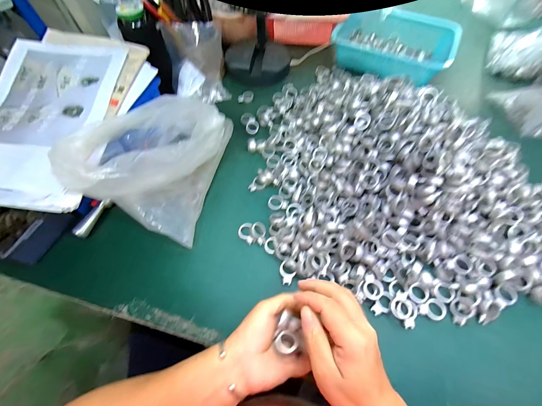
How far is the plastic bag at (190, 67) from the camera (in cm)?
52.3
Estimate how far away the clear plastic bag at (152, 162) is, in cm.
40.6
